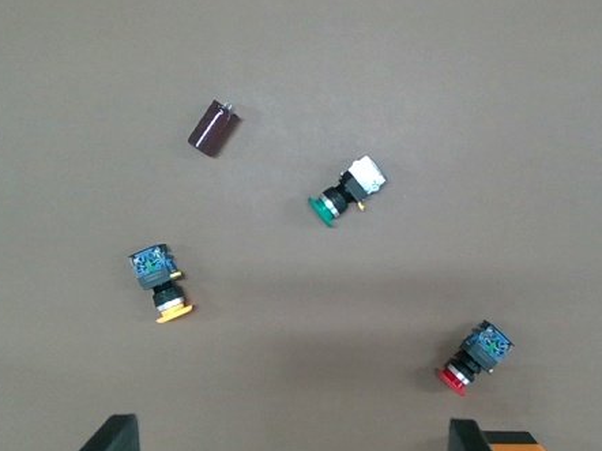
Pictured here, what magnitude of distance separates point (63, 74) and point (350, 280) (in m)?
0.374

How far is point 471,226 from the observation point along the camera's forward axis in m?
0.550

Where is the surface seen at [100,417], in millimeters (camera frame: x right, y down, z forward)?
(-224, 215, 596)

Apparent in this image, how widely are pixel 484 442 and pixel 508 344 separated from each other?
443 mm

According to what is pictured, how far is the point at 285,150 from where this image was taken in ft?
1.835

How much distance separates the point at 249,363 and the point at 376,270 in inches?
6.76

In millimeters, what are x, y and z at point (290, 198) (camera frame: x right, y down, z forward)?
(-10, -29, 562)

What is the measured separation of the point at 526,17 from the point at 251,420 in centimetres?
52.0

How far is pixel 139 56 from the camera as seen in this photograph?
22.24 inches

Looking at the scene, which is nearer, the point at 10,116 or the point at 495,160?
the point at 495,160

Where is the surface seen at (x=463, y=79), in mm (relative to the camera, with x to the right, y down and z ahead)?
(169, -151, 540)

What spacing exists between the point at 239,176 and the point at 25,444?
0.390 meters

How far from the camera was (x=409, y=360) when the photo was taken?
56.4cm

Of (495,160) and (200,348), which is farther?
(200,348)

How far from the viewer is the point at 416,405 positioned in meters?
0.567

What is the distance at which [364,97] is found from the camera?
1.803 feet

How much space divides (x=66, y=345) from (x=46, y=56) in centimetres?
31.1

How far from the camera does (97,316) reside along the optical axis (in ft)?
1.929

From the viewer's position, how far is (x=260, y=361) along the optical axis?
1.894 ft

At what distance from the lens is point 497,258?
1.803 ft
